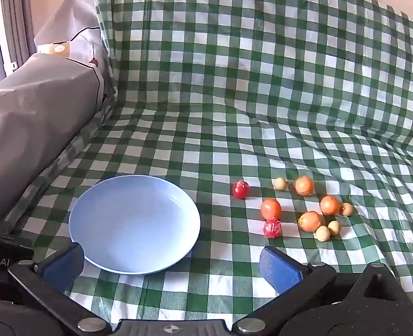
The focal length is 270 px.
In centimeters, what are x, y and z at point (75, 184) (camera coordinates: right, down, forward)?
(-24.0, 2.8, 45.6)

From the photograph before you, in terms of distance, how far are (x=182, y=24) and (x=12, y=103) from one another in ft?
1.561

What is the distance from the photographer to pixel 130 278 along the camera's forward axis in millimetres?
329

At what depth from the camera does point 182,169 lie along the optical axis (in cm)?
53.5

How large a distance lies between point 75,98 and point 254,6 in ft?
1.655

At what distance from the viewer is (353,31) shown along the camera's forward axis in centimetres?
61.1

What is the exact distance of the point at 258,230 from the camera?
17.06 inches

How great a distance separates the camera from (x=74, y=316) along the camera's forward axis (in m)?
0.054

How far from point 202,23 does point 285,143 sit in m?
0.377

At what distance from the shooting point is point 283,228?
0.442m

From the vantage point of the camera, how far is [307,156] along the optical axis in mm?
610

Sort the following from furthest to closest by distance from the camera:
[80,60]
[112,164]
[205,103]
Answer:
[205,103], [80,60], [112,164]

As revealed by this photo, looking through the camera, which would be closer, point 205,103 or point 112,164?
point 112,164

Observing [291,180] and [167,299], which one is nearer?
[167,299]

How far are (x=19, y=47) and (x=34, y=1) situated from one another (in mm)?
224

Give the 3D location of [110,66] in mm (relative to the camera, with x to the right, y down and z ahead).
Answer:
(-249, -274, 651)

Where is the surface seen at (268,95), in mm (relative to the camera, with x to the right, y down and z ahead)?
(174, -200, 712)

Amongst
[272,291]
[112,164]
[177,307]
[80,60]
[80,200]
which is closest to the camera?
[177,307]

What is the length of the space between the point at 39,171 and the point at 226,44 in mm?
546

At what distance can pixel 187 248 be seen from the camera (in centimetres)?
35.9

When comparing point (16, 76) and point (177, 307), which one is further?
point (16, 76)

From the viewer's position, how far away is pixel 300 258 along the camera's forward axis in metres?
0.387

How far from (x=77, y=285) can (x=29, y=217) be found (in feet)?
0.521
